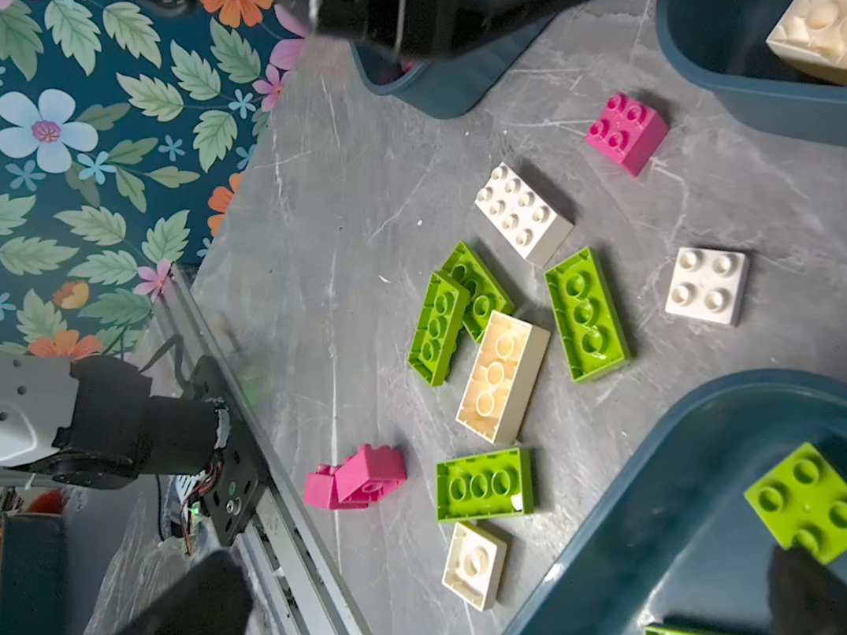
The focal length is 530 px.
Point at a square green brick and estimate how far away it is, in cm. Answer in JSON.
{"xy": [805, 500], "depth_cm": 19.1}
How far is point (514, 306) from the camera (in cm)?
33.0
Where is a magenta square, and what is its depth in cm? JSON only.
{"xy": [626, 136], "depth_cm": 28.6}
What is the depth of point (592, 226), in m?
0.309
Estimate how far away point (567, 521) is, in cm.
27.1
